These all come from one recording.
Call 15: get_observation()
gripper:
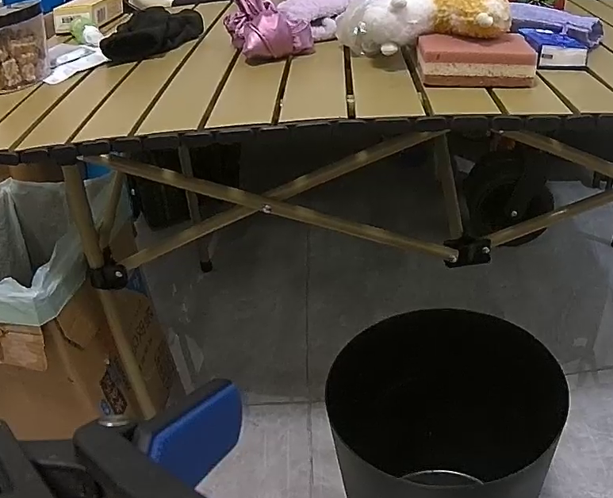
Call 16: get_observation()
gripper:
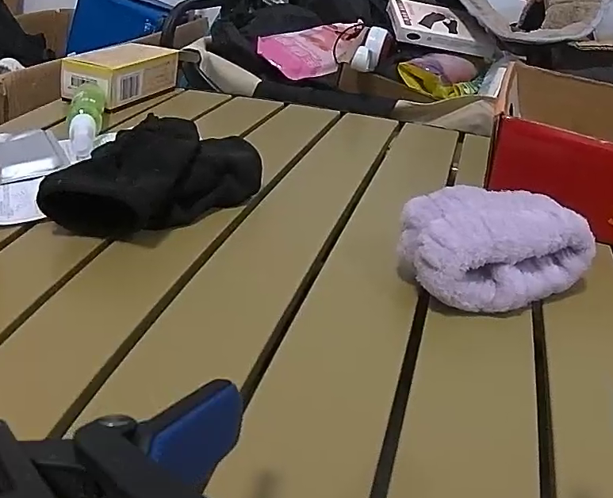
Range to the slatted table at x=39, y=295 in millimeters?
279
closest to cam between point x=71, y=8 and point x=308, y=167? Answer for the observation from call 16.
point x=308, y=167
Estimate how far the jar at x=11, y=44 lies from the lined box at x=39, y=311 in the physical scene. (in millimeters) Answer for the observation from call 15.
303
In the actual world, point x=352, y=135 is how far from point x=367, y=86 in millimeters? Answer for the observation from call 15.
75
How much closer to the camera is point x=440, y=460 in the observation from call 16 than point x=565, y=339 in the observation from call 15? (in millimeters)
694
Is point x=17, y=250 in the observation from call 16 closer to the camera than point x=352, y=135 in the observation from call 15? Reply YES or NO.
YES
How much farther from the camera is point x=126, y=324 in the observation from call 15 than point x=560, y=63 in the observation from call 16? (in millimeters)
128
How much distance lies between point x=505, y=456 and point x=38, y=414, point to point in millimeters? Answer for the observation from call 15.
589
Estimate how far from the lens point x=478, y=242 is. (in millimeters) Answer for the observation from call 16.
270
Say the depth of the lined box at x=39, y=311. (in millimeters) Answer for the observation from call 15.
574
